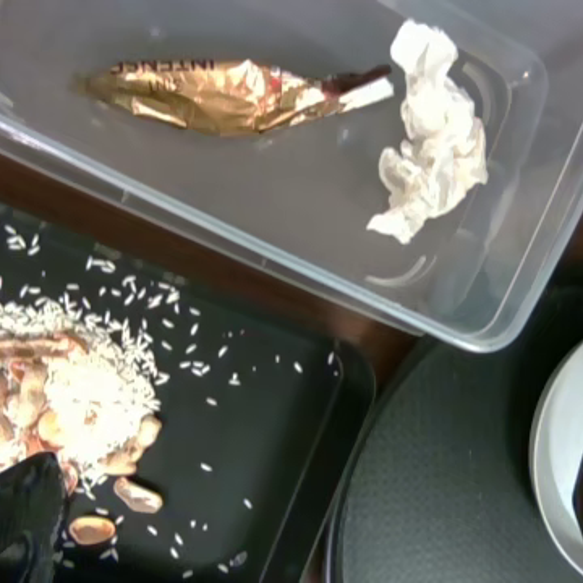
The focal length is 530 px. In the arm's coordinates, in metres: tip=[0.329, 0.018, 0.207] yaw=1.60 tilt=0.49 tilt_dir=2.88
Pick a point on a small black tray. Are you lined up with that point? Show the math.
Small black tray: pixel (276, 438)
Where the gripper would land: (265, 355)
Offset right in the picture ≈ 0.007 m
Offset up in the picture ≈ -0.049 m
Picture right, in the arm's axes = (cos(yaw), sin(yaw)) = (cos(1.60), sin(1.60)) = (-0.029, 1.000)
Picture up, in the arm's axes = (-sin(yaw), cos(yaw)) = (-1.000, -0.029)
Move = offset right × picture right + offset up × picture up = 0.007 × (-0.029, 1.000) + (-0.049) × (-1.000, -0.029) = (0.049, 0.008) m
Goal = tip + move = (0.329, 0.018) + (0.049, 0.008) = (0.378, 0.026) m
Distance to move = √(0.049² + 0.008²) = 0.050 m
Lined up (within 0.02 m)? 0.050 ≥ 0.02, so no
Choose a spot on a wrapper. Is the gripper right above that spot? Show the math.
Wrapper: pixel (221, 97)
Where the gripper would land: (265, 355)
Offset right in the picture ≈ -0.027 m
Offset up in the picture ≈ 0.140 m
Picture right, in the arm's axes = (cos(yaw), sin(yaw)) = (cos(1.60), sin(1.60)) = (-0.029, 1.000)
Picture up, in the arm's axes = (-sin(yaw), cos(yaw)) = (-1.000, -0.029)
Move = offset right × picture right + offset up × picture up = -0.027 × (-0.029, 1.000) + 0.140 × (-1.000, -0.029) = (-0.139, -0.031) m
Goal = tip + move = (0.329, 0.018) + (-0.139, -0.031) = (0.190, -0.013) m
Distance to move = √((-0.139)² + (-0.031)²) = 0.142 m
Lined up (within 0.02 m)? 0.142 ≥ 0.02, so no
